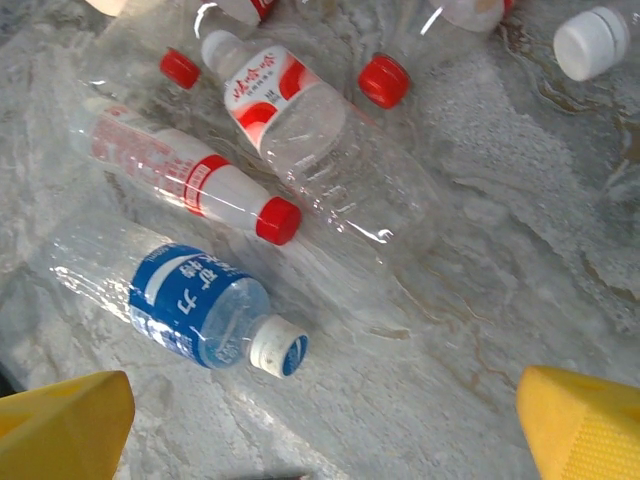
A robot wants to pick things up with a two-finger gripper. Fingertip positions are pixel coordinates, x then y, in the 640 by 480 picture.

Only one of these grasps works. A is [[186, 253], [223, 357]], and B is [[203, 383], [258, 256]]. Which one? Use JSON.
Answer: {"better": "B", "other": "too_narrow"}

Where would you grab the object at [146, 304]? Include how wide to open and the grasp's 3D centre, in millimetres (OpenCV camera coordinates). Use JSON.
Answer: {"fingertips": [[198, 377], [249, 253]], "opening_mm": 83, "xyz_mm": [-61, 47, 245]}

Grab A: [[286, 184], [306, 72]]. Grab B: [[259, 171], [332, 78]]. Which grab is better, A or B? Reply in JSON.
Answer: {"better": "B", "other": "too_narrow"}

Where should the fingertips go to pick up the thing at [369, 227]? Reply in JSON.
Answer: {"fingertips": [[255, 172], [338, 79]]}

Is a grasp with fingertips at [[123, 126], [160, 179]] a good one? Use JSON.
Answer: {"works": false, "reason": "too_narrow"}

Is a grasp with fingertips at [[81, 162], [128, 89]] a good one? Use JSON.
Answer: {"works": false, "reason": "off_balance"}

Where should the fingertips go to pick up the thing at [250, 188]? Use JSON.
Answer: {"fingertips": [[161, 213], [207, 129]]}

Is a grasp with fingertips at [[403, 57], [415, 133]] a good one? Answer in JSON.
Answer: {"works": true}

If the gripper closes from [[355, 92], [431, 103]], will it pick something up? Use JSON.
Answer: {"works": true}

